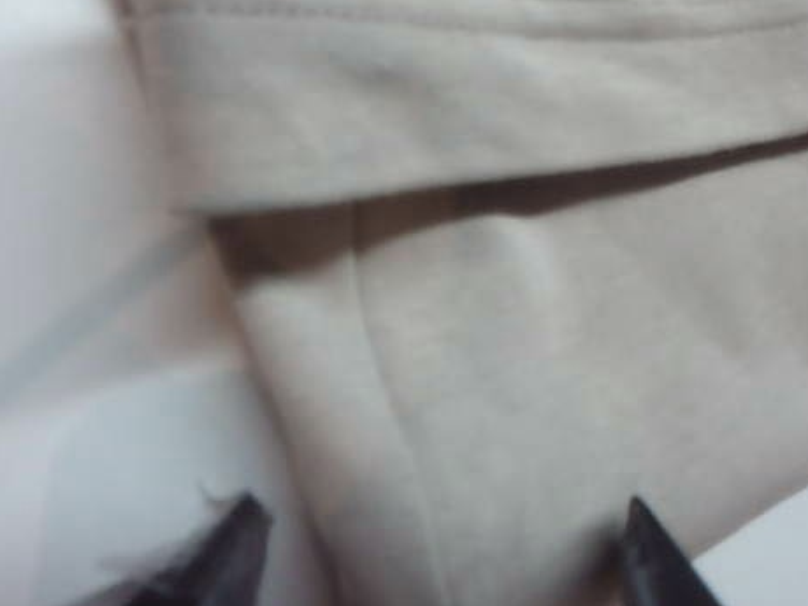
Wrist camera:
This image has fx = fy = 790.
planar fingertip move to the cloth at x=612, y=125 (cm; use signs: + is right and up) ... (2.4, 3.1)
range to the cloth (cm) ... 12.2
